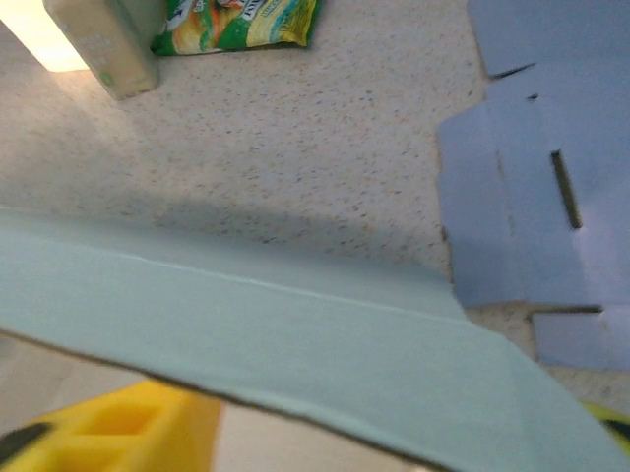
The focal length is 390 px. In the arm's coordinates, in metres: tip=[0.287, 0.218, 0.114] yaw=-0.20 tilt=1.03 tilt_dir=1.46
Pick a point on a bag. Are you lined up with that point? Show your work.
Bag: at (200, 27)
Where the gripper would land if lowered straight down: (357, 430)
Error right in the picture ≈ -0.113 m
Error up in the picture ≈ 0.313 m
Picture right, in the arm's axes = (cos(yaw), sin(yaw)) = (cos(-0.20), sin(-0.20)) = (0.980, -0.199)
Picture up, in the arm's axes = (-sin(yaw), cos(yaw)) = (0.199, 0.980)
Move = error right · picture right + error up · picture up = -0.113 · (0.980, -0.199) + 0.313 · (0.199, 0.980) = (-0.048, 0.329) m
New position = tip + move = (0.287, 0.218) + (-0.048, 0.329) = (0.239, 0.547) m
Distance to move = √((-0.048)² + 0.329²) = 0.332 m
Lined up (within 0.02 m)? 0.332 ≥ 0.02, so no
